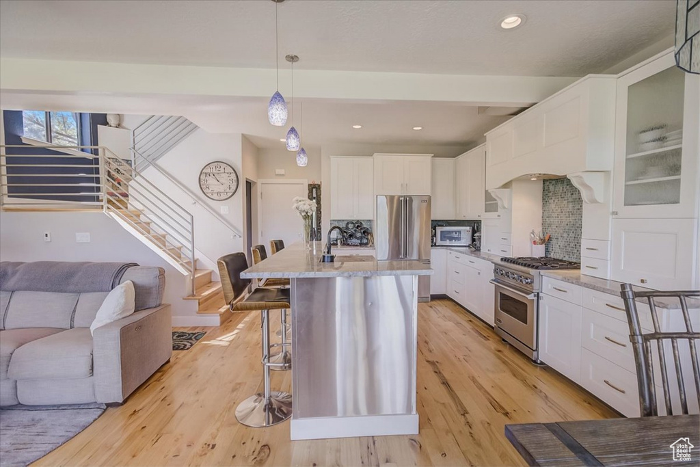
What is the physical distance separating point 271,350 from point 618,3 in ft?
12.5

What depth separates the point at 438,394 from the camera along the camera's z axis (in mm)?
2346

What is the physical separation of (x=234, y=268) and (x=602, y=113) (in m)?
2.92

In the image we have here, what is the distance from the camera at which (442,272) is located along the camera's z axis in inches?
202

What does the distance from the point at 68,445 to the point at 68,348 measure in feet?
1.99

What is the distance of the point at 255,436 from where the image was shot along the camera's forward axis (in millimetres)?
1912

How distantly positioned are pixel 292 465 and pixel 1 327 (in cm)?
266

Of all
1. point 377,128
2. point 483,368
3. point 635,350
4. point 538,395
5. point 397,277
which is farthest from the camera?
point 377,128

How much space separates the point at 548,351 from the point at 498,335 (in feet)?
2.59

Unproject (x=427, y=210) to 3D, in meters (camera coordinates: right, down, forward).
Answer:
(1.21, -0.36, 4.86)

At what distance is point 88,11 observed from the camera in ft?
6.63

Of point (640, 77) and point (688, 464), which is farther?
point (640, 77)

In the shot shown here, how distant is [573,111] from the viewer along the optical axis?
8.02ft

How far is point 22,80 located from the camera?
267 cm

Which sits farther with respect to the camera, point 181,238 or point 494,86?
point 181,238

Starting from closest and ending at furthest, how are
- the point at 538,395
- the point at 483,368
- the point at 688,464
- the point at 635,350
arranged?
the point at 688,464 → the point at 635,350 → the point at 538,395 → the point at 483,368

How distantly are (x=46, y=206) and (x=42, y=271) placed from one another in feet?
7.45

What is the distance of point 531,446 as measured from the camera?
0.75m

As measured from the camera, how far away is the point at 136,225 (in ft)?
12.8

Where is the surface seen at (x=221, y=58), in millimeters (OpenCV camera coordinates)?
(-1090, -1488, 2643)

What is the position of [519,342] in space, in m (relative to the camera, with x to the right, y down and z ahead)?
(1.64, 1.06, 3.01)

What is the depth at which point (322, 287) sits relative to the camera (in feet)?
6.15

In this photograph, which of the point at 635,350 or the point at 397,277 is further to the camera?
the point at 397,277
